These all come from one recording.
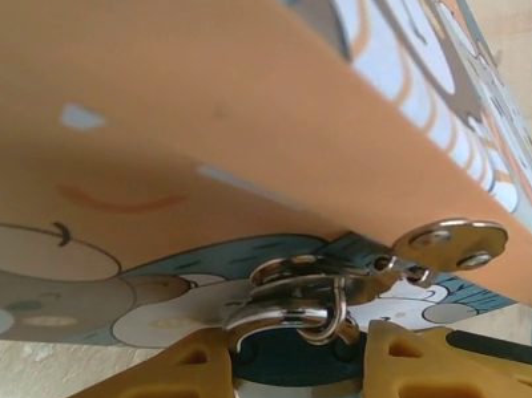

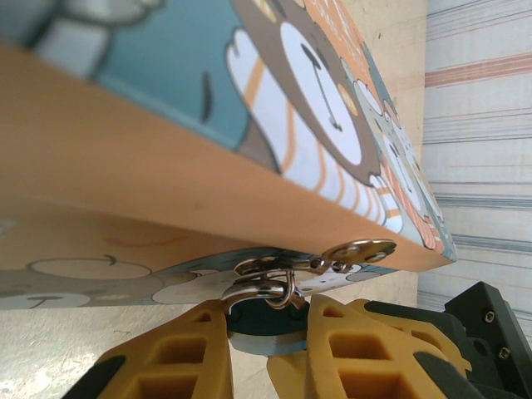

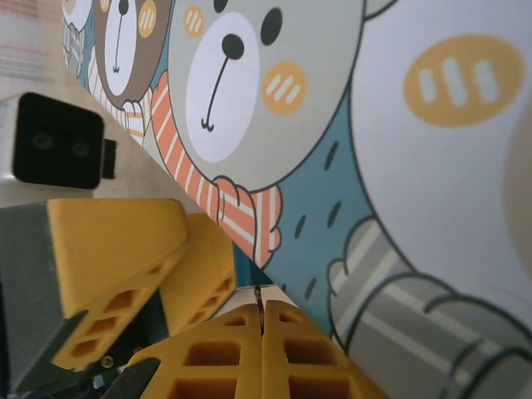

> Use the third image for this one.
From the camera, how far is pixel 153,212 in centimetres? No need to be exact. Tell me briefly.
The distance from the camera to pixel 153,212 is 10 cm.
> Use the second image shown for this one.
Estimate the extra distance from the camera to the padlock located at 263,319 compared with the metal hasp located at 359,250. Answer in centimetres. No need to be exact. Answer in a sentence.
Along the optical axis, the padlock located at 263,319 lies beyond the metal hasp located at 359,250 by 2 cm.
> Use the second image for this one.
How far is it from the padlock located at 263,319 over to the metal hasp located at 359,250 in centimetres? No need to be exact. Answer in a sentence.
A straight line from the padlock located at 263,319 to the metal hasp located at 359,250 would be 4 cm long.
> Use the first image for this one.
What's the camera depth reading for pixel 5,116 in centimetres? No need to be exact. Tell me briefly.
Looking through the camera, pixel 5,116 is about 4 cm away.
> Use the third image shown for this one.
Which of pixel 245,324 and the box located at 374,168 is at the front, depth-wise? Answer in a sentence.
Between pixel 245,324 and the box located at 374,168, the one closer to the camera is the box located at 374,168.
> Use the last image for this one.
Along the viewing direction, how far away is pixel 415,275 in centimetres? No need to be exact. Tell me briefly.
Measured from the camera, pixel 415,275 is 5 cm away.
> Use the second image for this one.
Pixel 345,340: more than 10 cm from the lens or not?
no
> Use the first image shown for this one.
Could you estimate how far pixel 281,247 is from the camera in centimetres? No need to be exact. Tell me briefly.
Pixel 281,247 is at a depth of 7 cm.
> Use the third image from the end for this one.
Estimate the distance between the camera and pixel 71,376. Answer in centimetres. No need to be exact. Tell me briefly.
Pixel 71,376 appears at a camera distance of 16 cm.
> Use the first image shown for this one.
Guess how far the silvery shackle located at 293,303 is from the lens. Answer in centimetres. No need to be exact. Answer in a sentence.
The depth at the silvery shackle located at 293,303 is 8 cm.
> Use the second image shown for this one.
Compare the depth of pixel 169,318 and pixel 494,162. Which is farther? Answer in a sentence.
Seen from the camera, of pixel 169,318 and pixel 494,162 the further one is pixel 494,162.
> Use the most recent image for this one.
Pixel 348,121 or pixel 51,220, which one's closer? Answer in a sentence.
Of pixel 348,121 and pixel 51,220, the one nearer the lens is pixel 348,121.
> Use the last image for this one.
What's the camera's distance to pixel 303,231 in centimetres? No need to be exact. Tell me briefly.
The camera is separated from pixel 303,231 by 6 cm.
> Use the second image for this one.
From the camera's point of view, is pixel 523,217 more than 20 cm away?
yes
